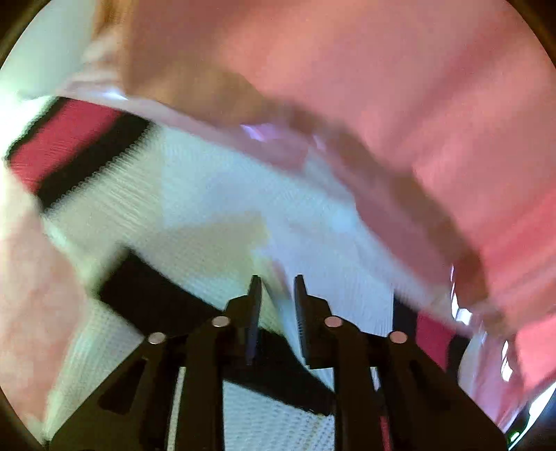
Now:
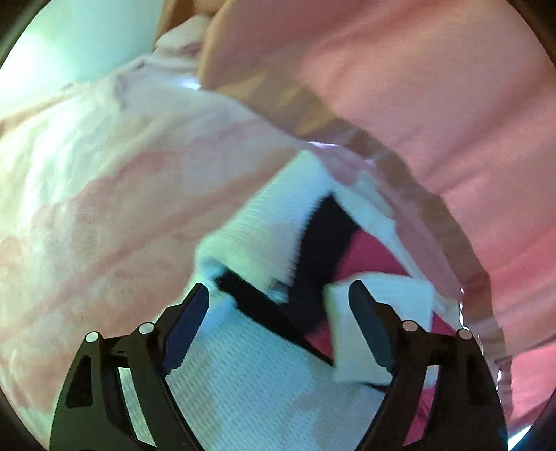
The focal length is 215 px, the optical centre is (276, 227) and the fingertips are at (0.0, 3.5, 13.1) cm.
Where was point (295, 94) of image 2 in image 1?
[220, 82]
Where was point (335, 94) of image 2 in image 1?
[264, 74]
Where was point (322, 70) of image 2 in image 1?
[242, 51]
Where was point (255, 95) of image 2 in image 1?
[177, 90]
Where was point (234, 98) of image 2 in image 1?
[155, 98]
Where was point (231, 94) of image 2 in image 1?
[153, 95]
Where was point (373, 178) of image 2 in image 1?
[324, 161]
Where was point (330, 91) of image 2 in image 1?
[257, 71]
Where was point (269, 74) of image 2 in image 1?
[188, 63]
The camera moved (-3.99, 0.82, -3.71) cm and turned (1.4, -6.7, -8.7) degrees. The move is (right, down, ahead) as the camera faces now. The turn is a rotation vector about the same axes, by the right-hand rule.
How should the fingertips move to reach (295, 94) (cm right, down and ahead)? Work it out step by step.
Same point in image 1: (220, 82)
Lens distortion: too large to triangulate
Estimated depth ~ 24.1 cm
Right of the camera ~ 2.6 cm
Down from the camera ~ -17.3 cm
Offset = (right, down, depth) - fingertips = (2.6, -17.3, 24.1) - (0.0, 3.5, 13.1) = (2.6, -20.8, 11.0) cm
Between the fingers? no
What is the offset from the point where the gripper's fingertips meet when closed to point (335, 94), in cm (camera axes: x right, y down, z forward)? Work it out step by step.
Same point in image 1: (264, 74)
Lens distortion: too large to triangulate
Estimated depth ~ 21.9 cm
Right of the camera ~ 7.2 cm
Down from the camera ~ -16.3 cm
Offset = (right, down, depth) - fingertips = (7.2, -16.3, 21.9) - (0.0, 3.5, 13.1) = (7.2, -19.8, 8.8) cm
Between the fingers? no
